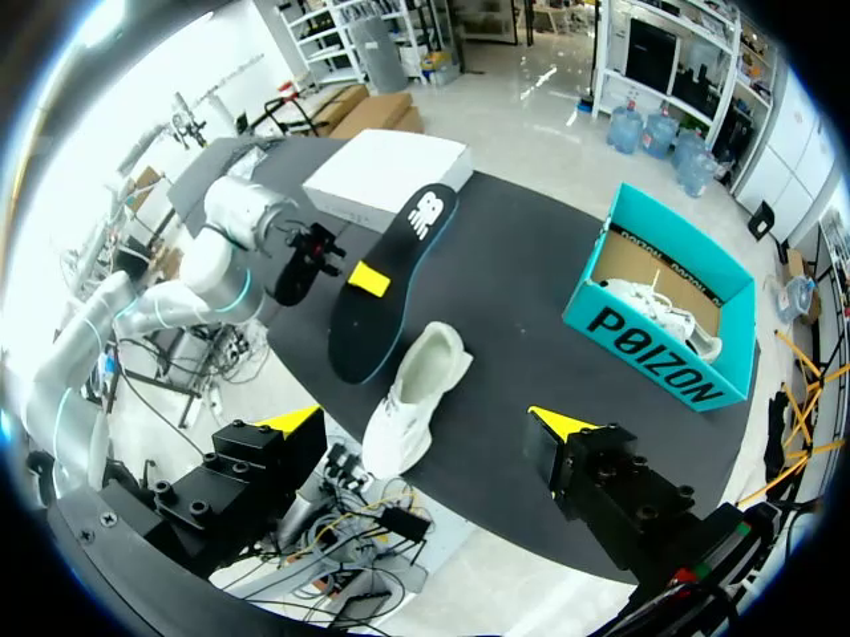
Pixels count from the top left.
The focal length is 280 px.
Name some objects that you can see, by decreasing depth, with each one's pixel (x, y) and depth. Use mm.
1. cardboard box: [411, 121]; 1912 mm
2. cardboard box: [327, 118]; 1899 mm
3. cardboard box: [380, 112]; 1738 mm
4. blue water jug: [626, 125]; 1362 mm
5. white box: [368, 181]; 628 mm
6. white shoe: [397, 435]; 390 mm
7. black insole: [365, 328]; 313 mm

